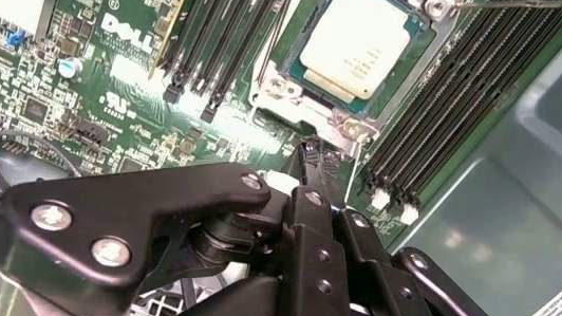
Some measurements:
Operator: Check whether the width of the cpu at pixel (355, 37) is under 3 cm. Answer in JSON.
Robot: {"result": false}
Operator: What distance separates the cpu at pixel (355, 37) from the camera (cm)? Answer in JSON.
Robot: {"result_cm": 19.8}
Operator: Distance, the cpu at pixel (355, 37) to the thin locking lever at pixel (523, 2) (cm)? Answer in JSON.
Robot: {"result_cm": 7.1}
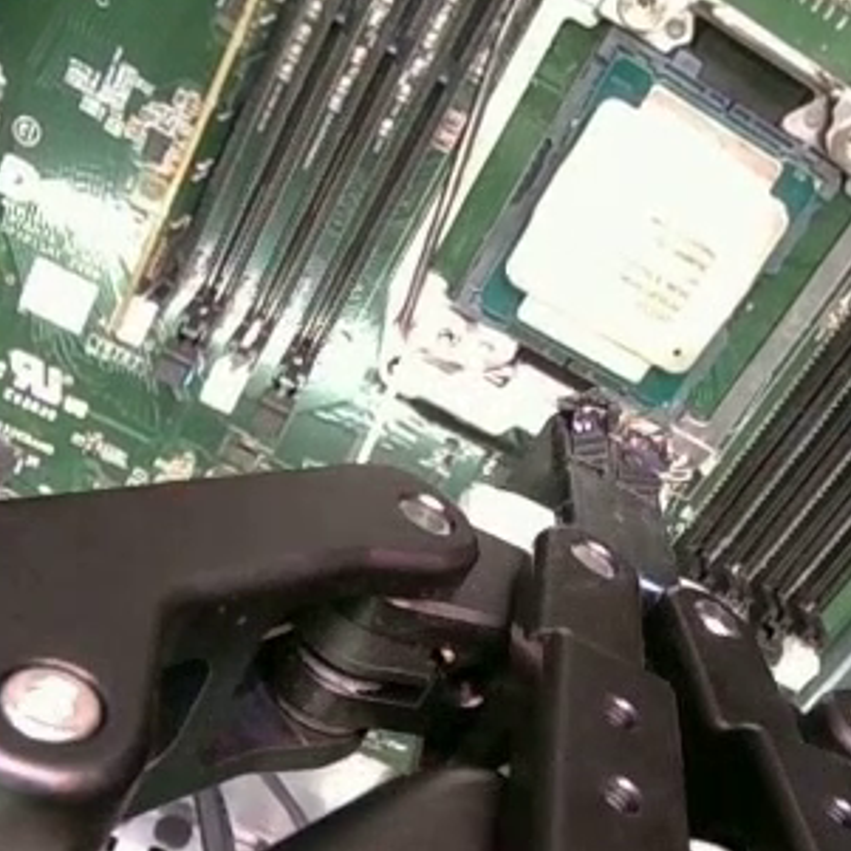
Operator: What distance separates the cpu at pixel (651, 236) from the camera (cm)? Answer in JSON.
Robot: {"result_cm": 20.7}
